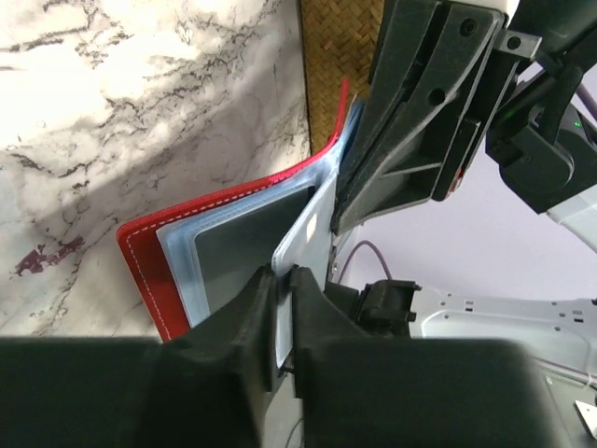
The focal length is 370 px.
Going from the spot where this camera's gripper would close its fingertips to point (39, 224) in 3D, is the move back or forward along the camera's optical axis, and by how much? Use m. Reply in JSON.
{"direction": "back", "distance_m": 0.025}

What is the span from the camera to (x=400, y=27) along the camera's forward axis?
182mm

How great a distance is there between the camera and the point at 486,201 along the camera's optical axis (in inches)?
26.51

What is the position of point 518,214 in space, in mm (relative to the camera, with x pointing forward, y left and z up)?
(663, -396, 26)

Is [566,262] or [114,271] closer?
[114,271]

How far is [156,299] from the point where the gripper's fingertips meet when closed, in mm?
51

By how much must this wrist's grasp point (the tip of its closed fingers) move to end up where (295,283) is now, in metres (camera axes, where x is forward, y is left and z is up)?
(-0.030, -0.005, 0.001)

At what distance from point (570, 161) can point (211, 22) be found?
0.249 m

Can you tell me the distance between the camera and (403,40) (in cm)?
18.2

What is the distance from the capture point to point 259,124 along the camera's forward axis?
0.841 feet

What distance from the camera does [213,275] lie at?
5.71 inches

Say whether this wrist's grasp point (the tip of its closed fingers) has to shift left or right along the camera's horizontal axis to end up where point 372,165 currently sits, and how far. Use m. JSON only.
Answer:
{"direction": "right", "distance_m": 0.041}

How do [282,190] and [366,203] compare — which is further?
[366,203]

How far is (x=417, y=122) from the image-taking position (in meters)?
0.176

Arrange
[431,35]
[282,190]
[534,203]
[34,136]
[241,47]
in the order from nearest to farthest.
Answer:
[34,136]
[282,190]
[431,35]
[241,47]
[534,203]

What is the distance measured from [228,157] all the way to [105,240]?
9.7 centimetres

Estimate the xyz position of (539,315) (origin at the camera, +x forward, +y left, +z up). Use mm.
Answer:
(397, -261, -96)

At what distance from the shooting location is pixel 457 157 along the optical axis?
20.7cm

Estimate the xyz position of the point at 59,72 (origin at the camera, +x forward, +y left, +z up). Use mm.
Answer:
(117, 78, 51)

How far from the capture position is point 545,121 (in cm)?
24.7

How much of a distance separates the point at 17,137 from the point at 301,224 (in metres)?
0.095

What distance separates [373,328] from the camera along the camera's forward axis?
0.461 meters

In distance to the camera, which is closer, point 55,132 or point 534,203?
point 55,132

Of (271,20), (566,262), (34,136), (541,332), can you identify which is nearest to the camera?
(34,136)

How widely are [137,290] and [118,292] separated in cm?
1.2

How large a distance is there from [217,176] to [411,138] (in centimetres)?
11.4

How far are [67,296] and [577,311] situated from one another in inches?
18.33
